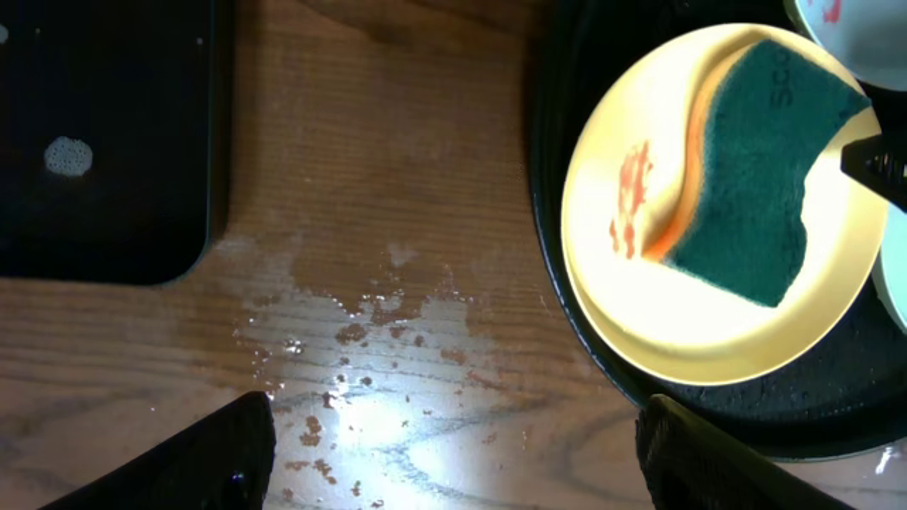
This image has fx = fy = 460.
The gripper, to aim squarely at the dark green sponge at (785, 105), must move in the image up.
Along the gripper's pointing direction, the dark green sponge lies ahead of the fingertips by 6 inches.
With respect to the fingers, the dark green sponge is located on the right.
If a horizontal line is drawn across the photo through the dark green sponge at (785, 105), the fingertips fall below it.
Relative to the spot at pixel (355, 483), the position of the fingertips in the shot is higher.
